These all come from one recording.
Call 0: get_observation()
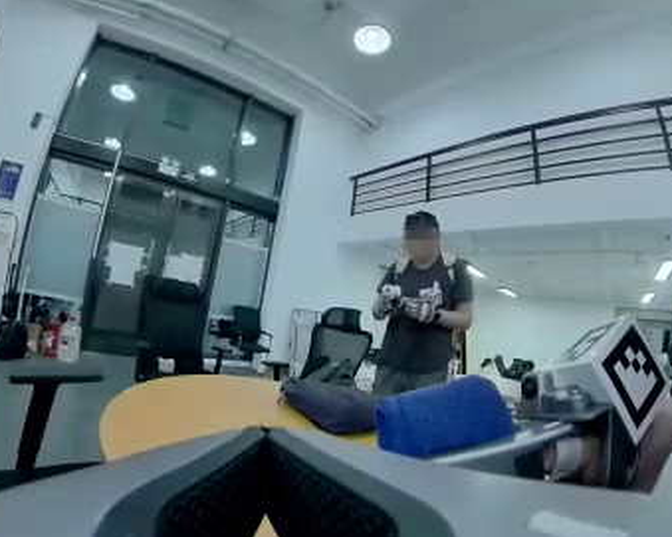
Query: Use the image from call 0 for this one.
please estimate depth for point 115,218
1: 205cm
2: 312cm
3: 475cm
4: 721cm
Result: 2: 312cm
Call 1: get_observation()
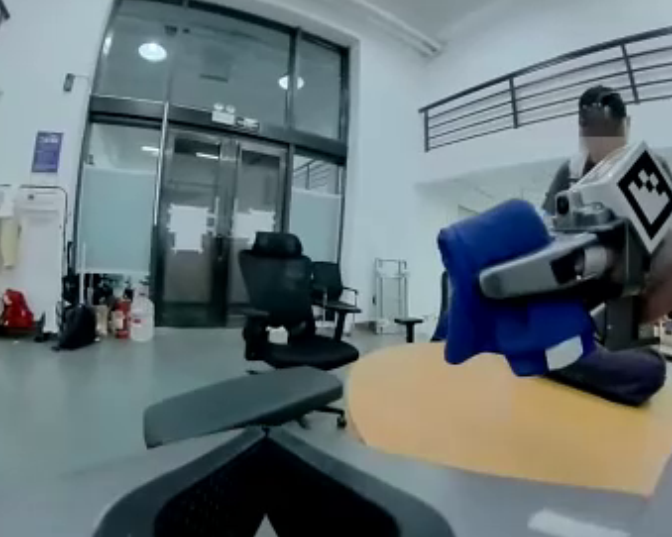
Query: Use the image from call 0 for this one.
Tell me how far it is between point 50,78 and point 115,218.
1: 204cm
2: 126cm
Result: 1: 204cm
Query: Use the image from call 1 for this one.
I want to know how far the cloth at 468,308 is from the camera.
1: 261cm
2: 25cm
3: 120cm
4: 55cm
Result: 2: 25cm
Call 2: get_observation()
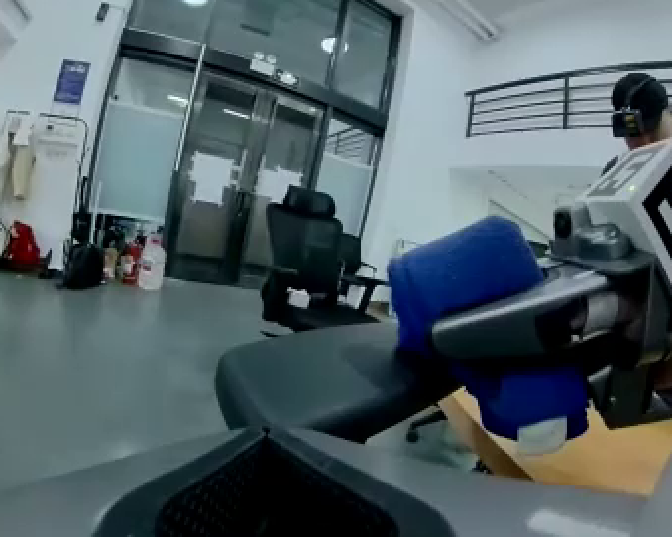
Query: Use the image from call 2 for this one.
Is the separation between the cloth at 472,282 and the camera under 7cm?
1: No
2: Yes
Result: 1: No
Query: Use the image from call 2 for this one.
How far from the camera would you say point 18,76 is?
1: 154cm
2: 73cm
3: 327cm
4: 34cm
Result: 1: 154cm
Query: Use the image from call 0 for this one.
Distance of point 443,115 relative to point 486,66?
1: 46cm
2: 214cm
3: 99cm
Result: 3: 99cm
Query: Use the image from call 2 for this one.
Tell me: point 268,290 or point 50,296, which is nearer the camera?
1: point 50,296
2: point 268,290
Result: 2: point 268,290
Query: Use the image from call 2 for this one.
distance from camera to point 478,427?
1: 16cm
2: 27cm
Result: 2: 27cm
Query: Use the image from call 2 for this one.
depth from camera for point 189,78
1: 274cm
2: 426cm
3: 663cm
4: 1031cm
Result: 1: 274cm
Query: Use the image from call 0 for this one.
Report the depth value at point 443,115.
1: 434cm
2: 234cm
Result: 1: 434cm
